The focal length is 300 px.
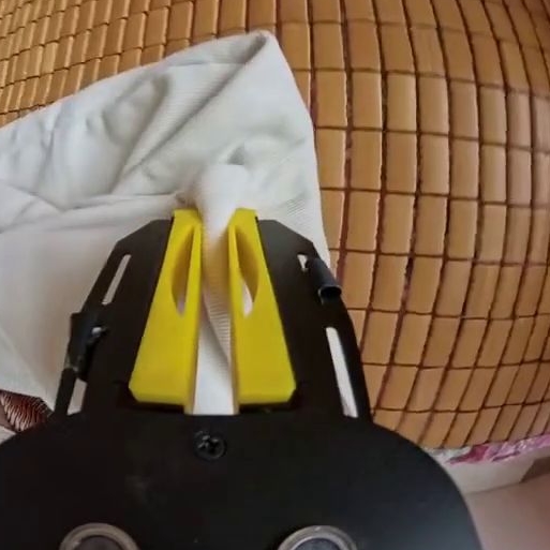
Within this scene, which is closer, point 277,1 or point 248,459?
point 248,459

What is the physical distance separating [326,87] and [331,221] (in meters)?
0.101

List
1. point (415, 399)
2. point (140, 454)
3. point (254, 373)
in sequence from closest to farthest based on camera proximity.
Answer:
point (140, 454)
point (254, 373)
point (415, 399)

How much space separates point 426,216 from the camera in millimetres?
213

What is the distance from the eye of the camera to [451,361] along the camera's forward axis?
23.8 centimetres

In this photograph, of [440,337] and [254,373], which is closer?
[254,373]

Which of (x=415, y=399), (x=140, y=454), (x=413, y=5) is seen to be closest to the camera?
(x=140, y=454)

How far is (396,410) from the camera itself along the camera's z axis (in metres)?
0.256

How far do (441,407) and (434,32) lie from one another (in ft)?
1.024

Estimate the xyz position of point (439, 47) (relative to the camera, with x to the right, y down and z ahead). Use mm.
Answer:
(141, -164, 177)

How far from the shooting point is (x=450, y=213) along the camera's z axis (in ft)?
0.688

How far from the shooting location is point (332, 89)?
0.197 meters

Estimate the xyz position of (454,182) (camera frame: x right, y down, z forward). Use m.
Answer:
(0.138, -0.061, 0.204)

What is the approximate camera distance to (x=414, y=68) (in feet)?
0.607

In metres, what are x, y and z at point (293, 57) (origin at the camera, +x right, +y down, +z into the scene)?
(0.021, -0.164, 0.193)

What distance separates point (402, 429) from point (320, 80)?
302mm

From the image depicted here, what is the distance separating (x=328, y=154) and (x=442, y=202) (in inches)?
3.70

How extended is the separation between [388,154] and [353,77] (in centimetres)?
6.4

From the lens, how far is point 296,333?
7.7cm

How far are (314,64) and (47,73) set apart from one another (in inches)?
11.73

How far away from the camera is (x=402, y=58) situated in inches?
7.24

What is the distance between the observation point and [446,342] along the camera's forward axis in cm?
23.5

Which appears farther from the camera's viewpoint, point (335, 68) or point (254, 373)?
point (335, 68)
